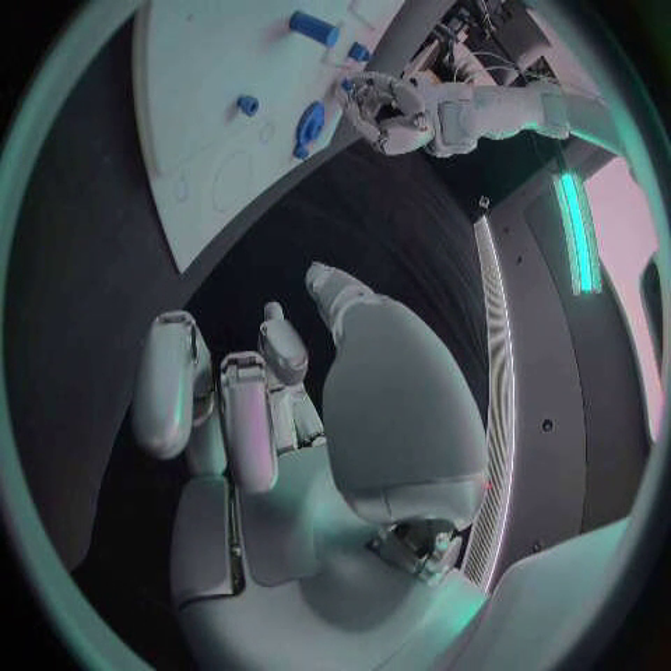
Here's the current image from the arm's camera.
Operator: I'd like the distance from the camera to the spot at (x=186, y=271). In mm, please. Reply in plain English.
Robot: The spot at (x=186, y=271) has a depth from the camera of 203 millimeters.
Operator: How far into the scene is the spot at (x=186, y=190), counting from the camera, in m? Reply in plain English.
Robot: The spot at (x=186, y=190) appears at a camera distance of 0.122 meters.
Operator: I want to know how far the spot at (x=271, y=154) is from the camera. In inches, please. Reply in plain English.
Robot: The range from the camera to the spot at (x=271, y=154) is 8.3 inches.
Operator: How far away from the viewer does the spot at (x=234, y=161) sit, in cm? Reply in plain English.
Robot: The estimated depth of the spot at (x=234, y=161) from the camera is 15.6 centimeters.
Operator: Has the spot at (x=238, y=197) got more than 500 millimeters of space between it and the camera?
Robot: No.
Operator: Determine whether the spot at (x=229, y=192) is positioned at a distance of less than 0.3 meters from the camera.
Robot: Yes.
